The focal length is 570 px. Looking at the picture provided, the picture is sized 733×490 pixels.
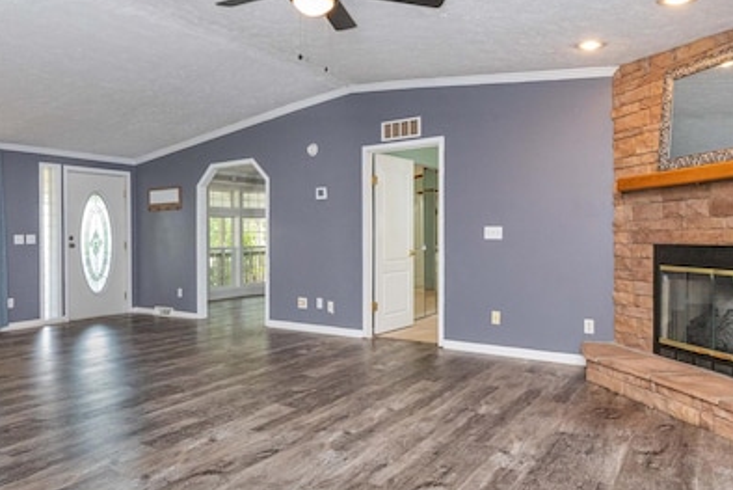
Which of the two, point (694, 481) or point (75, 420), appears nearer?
point (694, 481)

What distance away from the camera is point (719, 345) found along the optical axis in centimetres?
407

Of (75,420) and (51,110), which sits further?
(51,110)

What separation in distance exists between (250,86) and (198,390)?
3.25 m

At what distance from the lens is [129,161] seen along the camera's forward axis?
323 inches

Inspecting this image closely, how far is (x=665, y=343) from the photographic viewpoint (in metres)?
4.52

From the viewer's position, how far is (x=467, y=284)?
5657 millimetres

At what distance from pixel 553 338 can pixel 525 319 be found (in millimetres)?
284

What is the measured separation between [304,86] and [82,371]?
3.57m

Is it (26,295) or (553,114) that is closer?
(553,114)

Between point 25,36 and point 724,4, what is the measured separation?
185 inches

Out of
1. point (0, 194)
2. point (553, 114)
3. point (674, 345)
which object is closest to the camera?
point (674, 345)

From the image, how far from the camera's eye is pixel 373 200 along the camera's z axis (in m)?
6.25

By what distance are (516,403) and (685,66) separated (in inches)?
107

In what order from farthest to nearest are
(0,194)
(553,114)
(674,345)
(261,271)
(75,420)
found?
(261,271) → (0,194) → (553,114) → (674,345) → (75,420)

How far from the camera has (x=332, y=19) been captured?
3.37 meters

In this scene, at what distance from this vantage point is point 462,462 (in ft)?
9.62

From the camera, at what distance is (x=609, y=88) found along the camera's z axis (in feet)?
16.5

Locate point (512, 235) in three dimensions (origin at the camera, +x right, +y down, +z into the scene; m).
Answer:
(1.33, -0.08, 5.44)

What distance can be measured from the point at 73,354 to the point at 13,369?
669 millimetres

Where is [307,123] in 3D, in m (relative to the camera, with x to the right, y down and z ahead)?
(-0.70, -1.41, 6.63)

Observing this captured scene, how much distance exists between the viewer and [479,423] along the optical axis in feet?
11.6

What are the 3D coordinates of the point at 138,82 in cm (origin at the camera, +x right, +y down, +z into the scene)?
(-220, -156, 534)
